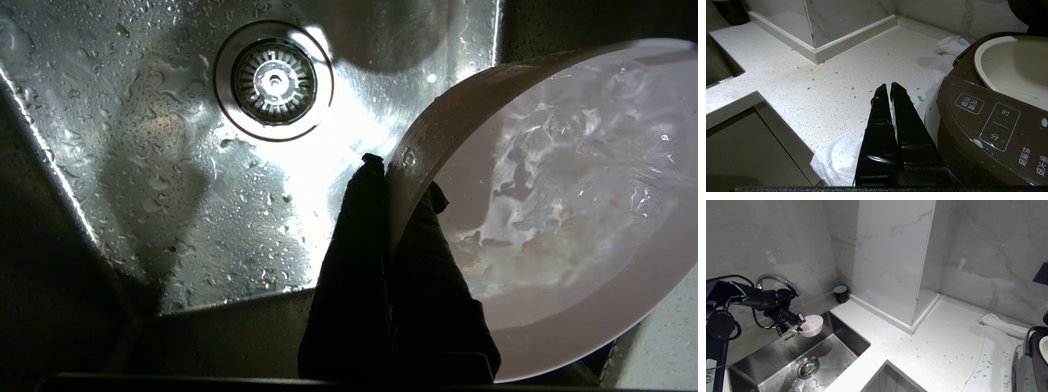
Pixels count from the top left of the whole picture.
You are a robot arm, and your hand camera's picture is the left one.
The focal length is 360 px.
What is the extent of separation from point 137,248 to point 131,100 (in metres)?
0.179

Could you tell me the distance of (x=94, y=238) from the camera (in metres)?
0.401

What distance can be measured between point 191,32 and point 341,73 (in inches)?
5.51

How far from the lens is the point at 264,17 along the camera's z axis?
317 mm

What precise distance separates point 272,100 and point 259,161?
6.9 cm

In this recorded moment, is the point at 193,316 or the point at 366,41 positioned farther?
the point at 193,316

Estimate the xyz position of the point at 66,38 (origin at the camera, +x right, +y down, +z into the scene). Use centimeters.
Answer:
(-24.6, -13.8, 30.1)

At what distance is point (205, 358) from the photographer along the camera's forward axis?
0.420 meters

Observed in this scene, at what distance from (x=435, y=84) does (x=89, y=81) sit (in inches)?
13.04

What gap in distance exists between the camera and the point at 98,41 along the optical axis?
305 mm

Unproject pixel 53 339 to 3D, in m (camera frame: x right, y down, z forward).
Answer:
(-0.287, 0.133, 0.335)

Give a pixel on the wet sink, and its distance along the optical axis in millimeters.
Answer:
[327,163], 401 millimeters

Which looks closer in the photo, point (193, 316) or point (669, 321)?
point (669, 321)

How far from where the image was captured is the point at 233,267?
1.480 feet

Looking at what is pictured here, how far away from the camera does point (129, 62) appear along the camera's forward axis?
0.318 m

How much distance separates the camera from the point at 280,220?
1.407 ft

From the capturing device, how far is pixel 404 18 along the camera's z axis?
33.5cm
